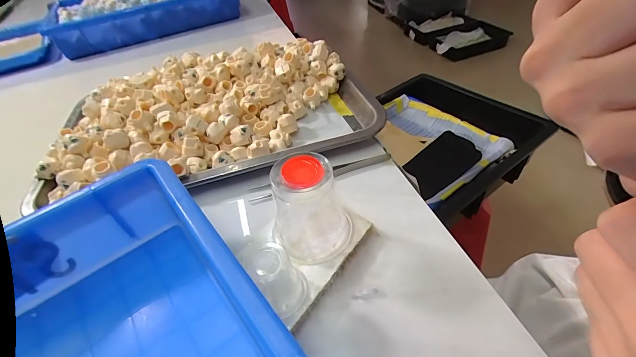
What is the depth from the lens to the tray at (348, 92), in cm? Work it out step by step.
Opposite edges: (31, 183), (385, 123)
Actual span across the view ~ 39.6 cm
Apparent span = sqrt((385 - 31)**2 + (183 - 123)**2) = 359 px
Focal length ~ 320 px
Depth = focal length * actual span / apparent span = 320 * 39.6 / 359 = 35.3 cm
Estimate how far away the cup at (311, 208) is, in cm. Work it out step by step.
Opposite edges: (310, 152), (310, 264)
Actual span across the view ~ 7.8 cm
Apparent span = 264 - 152 = 112 px
Depth = focal length * actual span / apparent span = 320 * 7.8 / 112 = 22.3 cm
